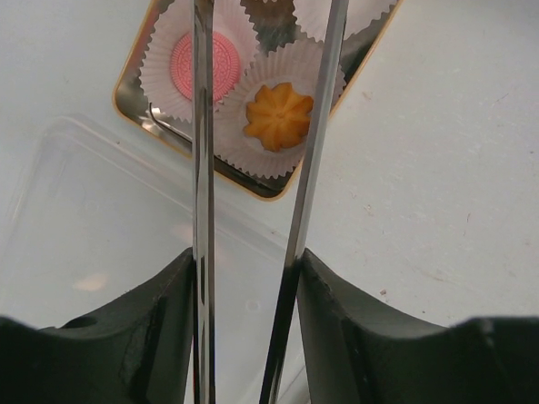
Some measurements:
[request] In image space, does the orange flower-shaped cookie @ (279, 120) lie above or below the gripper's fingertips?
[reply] above
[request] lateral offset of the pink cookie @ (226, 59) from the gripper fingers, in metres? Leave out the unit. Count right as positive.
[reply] -0.013
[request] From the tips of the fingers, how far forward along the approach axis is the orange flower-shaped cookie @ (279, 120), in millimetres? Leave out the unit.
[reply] 104
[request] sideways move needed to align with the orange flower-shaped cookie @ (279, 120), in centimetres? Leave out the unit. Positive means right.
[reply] 2.0
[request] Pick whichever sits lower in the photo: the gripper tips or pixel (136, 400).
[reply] pixel (136, 400)
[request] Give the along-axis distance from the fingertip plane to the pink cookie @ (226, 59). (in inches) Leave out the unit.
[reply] 5.2
